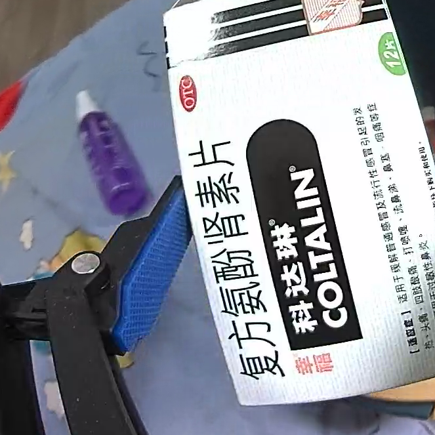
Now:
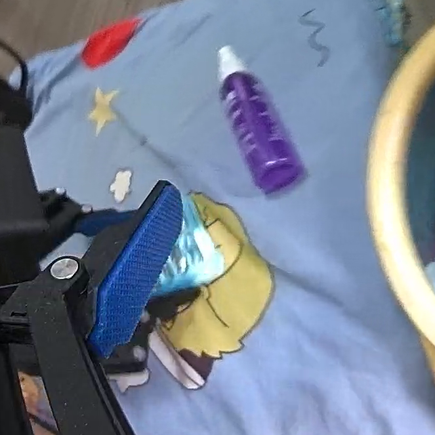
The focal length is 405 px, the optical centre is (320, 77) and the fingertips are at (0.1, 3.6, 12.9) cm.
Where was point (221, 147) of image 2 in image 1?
[85, 183]
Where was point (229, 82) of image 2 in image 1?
[85, 123]
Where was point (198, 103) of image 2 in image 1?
[71, 146]
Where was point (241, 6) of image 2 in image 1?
[101, 47]
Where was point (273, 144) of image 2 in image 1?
[116, 171]
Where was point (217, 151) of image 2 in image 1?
[84, 187]
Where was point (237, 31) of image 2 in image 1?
[99, 72]
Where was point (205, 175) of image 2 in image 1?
[79, 211]
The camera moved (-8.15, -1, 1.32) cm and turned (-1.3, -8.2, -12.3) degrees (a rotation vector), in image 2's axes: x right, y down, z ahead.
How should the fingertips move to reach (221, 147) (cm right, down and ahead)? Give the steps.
In image 1: (85, 183)
Lens distortion: too large to triangulate
Depth ≈ 28.4 cm
Right of the camera ≈ -7.2 cm
Down from the camera ≈ 5.1 cm
From the fingertips = (right, down, depth) - fingertips = (-7.2, 5.1, 28.4) - (0.1, 3.6, 12.9) = (-7.3, 1.5, 15.5) cm
Between the fingers? no
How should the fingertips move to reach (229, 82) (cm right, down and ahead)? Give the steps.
In image 1: (85, 123)
Lens distortion: too large to triangulate
Depth ≈ 28.7 cm
Right of the camera ≈ -6.6 cm
Down from the camera ≈ 0.4 cm
From the fingertips = (right, down, depth) - fingertips = (-6.6, 0.4, 28.7) - (0.1, 3.6, 12.9) = (-6.7, -3.2, 15.8) cm
Between the fingers? no
